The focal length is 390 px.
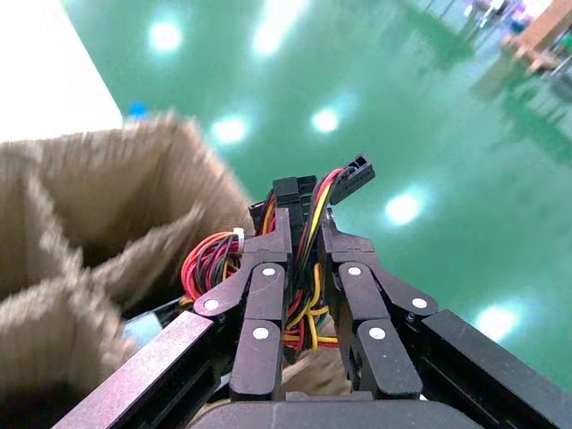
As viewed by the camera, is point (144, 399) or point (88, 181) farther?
point (88, 181)

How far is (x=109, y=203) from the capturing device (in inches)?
11.88

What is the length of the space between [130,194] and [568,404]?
301mm

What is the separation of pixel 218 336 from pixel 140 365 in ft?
0.07

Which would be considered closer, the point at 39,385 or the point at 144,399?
the point at 144,399

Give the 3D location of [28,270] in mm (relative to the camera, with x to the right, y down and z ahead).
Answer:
(-192, 42, 284)

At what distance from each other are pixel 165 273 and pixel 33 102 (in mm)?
450

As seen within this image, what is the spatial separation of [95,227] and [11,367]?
0.12 m

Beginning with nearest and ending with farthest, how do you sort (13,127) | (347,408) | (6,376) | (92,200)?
(347,408), (6,376), (92,200), (13,127)

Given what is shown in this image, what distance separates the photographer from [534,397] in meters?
0.07

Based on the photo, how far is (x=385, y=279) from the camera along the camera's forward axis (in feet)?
0.36

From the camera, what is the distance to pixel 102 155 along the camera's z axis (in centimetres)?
26.2

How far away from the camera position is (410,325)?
0.10 meters

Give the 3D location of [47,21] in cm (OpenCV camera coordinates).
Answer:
(-43.2, -35.0, 69.5)

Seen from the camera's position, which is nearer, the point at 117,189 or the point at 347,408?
the point at 347,408

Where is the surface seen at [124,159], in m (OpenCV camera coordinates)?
(-0.116, -0.040, 0.278)

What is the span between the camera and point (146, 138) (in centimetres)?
27.7

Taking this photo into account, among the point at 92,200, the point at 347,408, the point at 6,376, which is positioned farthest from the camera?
the point at 92,200

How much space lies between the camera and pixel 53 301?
198mm

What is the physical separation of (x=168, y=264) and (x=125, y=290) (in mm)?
39

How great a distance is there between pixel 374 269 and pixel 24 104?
642 millimetres

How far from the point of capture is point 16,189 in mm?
231

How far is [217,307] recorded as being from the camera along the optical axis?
0.322 ft
